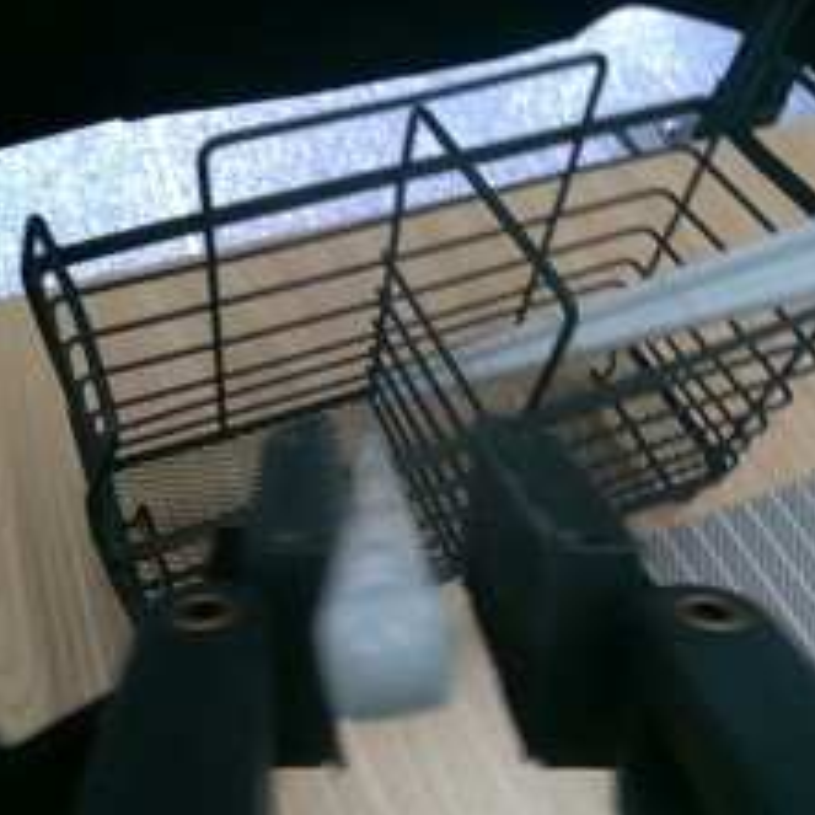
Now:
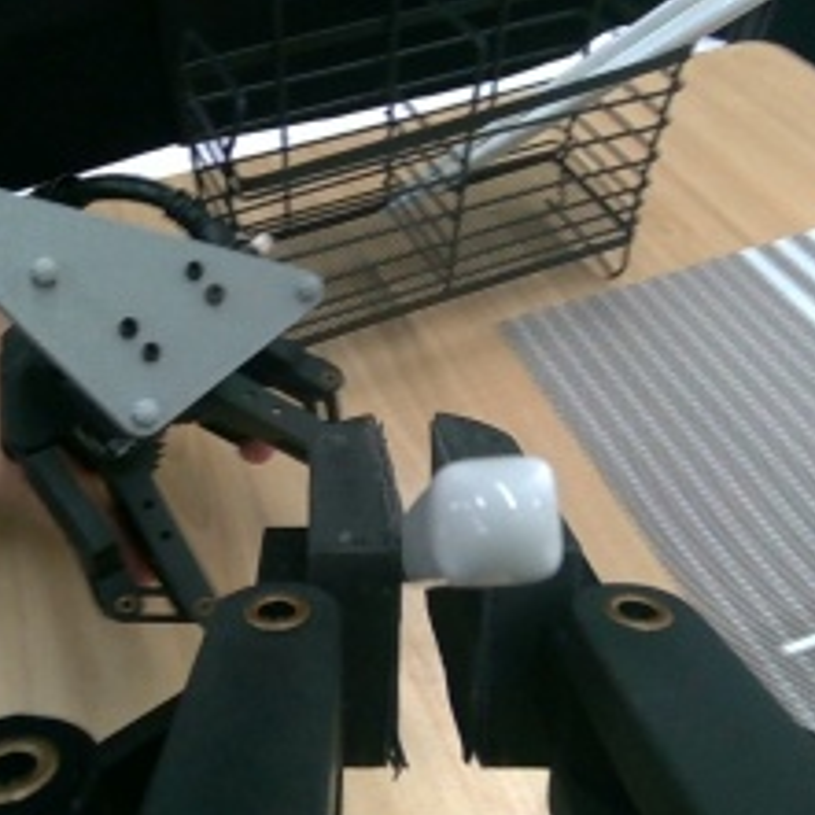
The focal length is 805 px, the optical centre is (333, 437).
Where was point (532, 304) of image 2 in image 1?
hidden
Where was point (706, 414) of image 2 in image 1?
out of view
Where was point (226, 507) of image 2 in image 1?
out of view
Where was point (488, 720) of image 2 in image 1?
on the gripper
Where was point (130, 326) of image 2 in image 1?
out of view
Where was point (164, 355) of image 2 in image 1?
out of view
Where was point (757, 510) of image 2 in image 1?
out of view
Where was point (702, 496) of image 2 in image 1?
out of view
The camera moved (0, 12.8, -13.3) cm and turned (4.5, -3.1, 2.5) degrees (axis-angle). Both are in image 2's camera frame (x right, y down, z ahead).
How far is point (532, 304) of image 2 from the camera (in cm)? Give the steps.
Match in image 1: hidden, so can't triangulate
Estimated depth ≈ 42.0 cm
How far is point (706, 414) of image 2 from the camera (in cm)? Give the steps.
Match in image 1: out of view, so can't triangulate
Estimated depth ≈ 37.0 cm
